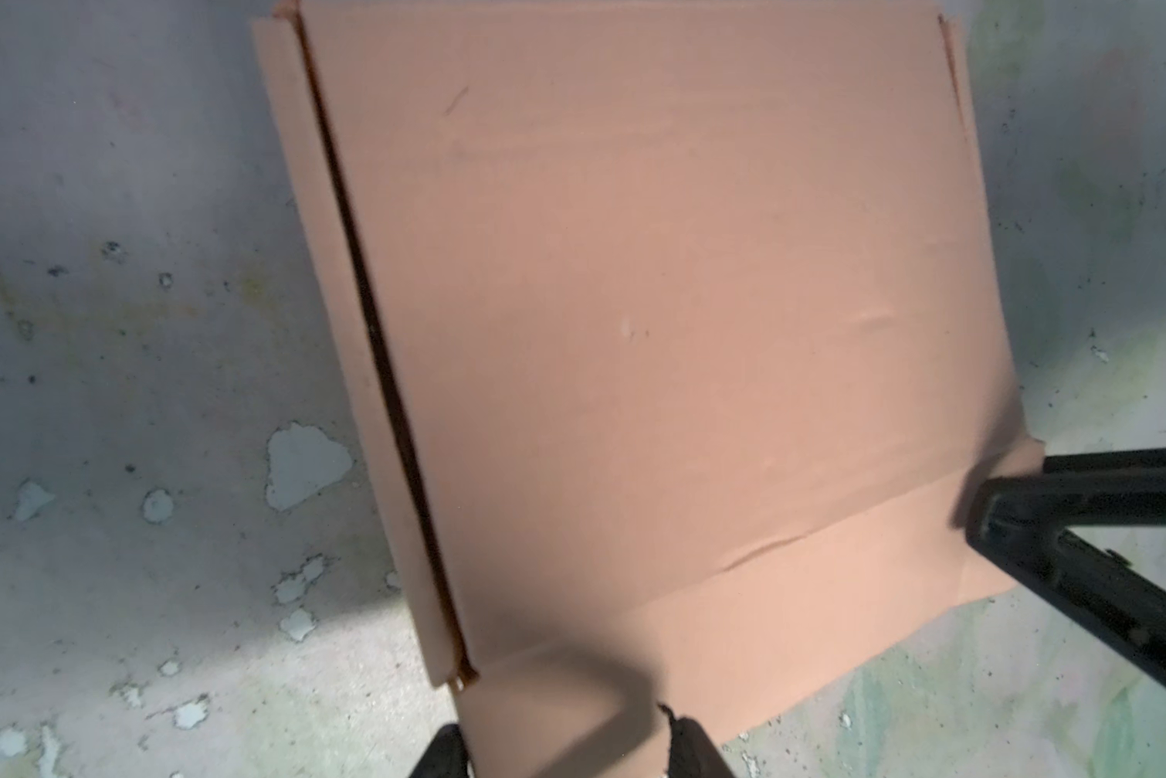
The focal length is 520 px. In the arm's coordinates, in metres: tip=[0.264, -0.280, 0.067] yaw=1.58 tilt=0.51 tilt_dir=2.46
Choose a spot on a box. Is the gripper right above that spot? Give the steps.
Box: pixel (645, 215)
Spot straight below the gripper: (570, 728)
Offset right in the picture ~ 0.018 m
Offset up in the picture ~ 0.089 m
Picture right, in the arm's axes = (cos(yaw), sin(yaw)) = (cos(1.58), sin(1.58)) = (-0.009, 1.000)
Picture up, in the arm's axes = (-sin(yaw), cos(yaw)) = (-1.000, -0.009)
Move = offset right * picture right + offset up * picture up = 0.018 * (-0.009, 1.000) + 0.089 * (-1.000, -0.009) = (-0.089, 0.017) m
Target = tip + move = (0.264, -0.280) + (-0.089, 0.017) = (0.175, -0.263) m
Length of the move = sqrt((-0.089)**2 + 0.017**2) = 0.091 m
Lined up (within 0.02 m)? 0.091 >= 0.02, so no
